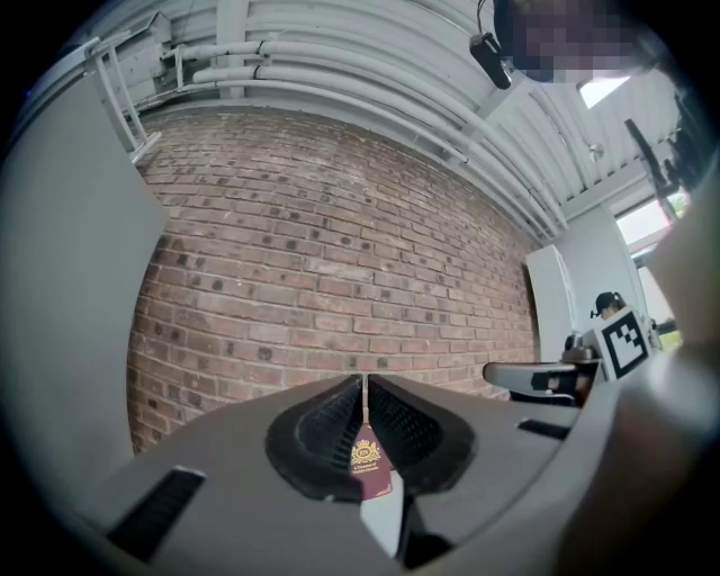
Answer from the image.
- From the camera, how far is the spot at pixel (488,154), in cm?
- Roughly 88.5 centimetres.
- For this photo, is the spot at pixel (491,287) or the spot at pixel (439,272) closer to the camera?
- The spot at pixel (439,272).
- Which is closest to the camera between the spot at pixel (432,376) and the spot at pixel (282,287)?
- The spot at pixel (282,287).
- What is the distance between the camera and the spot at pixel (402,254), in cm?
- Roughly 68.0 centimetres.
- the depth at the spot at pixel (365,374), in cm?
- Roughly 50.2 centimetres.
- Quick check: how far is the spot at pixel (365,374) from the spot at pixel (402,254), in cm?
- Roughly 47.4 centimetres.
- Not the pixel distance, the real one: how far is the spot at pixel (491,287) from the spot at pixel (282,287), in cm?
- Roughly 106.0 centimetres.
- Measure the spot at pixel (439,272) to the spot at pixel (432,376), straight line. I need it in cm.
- Roughly 44.1 centimetres.
